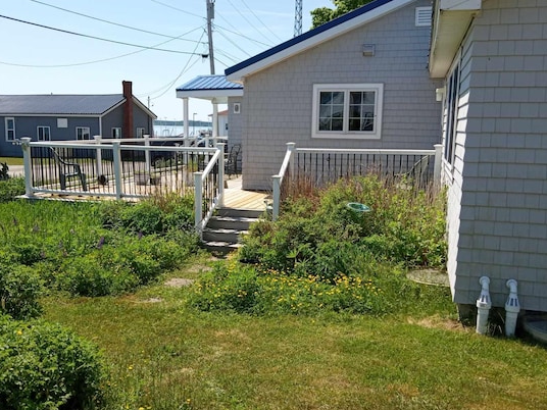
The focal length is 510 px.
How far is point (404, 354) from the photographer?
4.33 m

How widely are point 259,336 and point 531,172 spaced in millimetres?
2878

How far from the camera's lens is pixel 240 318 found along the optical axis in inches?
204

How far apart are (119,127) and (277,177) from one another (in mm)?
29540

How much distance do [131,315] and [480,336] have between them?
11.3 feet

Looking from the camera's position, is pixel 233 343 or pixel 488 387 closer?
pixel 488 387

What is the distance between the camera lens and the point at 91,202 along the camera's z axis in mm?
10191

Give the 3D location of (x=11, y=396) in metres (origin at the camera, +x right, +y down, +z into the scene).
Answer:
(-1.44, 1.05, 2.76)

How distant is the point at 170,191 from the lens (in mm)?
9513

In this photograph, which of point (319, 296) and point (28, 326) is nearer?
point (28, 326)

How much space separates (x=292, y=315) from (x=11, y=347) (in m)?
2.89

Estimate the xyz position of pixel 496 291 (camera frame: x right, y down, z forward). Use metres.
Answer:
(2.11, 0.82, 4.91)

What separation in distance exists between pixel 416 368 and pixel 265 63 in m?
8.21

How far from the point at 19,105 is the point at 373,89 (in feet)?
105

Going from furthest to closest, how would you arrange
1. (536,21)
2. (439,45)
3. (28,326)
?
(439,45) > (536,21) > (28,326)

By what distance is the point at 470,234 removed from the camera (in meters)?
4.90

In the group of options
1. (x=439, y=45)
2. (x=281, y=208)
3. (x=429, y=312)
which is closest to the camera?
(x=429, y=312)

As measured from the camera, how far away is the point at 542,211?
4.72m

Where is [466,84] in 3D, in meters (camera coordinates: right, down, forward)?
(1.89, -1.18, 5.05)

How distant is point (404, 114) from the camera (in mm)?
10628

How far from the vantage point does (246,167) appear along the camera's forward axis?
11648 mm

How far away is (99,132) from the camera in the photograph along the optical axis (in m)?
32.8

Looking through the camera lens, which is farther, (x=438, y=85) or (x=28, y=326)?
(x=438, y=85)
